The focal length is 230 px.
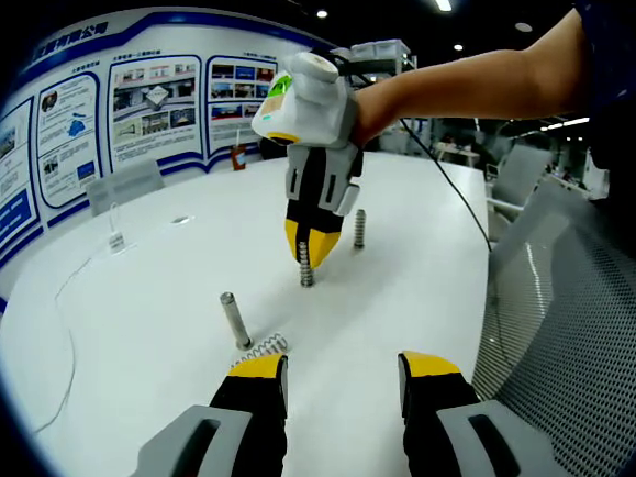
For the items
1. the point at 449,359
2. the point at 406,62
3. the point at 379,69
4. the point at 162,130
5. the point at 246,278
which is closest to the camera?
the point at 449,359

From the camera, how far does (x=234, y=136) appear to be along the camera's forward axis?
90.09 inches

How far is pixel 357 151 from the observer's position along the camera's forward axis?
0.197 meters

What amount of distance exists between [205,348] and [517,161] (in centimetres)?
165.5

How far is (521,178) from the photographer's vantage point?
2.918 ft

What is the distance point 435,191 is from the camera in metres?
0.652

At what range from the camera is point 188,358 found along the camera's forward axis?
0.170 meters

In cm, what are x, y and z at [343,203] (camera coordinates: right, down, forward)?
(2.3, -3.1, 20.8)

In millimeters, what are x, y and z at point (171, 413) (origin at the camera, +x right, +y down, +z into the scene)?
(-121, 136, 117)

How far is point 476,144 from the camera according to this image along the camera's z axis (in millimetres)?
3615

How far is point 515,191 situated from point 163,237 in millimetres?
1501

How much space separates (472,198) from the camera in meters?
0.610

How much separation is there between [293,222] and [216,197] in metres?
0.493

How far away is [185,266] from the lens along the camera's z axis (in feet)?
1.015

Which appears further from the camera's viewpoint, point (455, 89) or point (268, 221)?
point (268, 221)

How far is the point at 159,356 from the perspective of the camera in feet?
0.546

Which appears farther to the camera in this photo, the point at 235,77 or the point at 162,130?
the point at 235,77

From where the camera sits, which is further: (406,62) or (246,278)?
(406,62)

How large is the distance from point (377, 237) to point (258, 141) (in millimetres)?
2610

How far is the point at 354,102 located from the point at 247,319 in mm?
231

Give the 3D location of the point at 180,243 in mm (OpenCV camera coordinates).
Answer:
(-256, 7, 379)

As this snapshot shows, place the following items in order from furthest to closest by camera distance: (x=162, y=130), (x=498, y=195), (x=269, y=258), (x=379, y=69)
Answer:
(x=379, y=69) > (x=162, y=130) > (x=498, y=195) > (x=269, y=258)

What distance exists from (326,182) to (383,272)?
144 millimetres
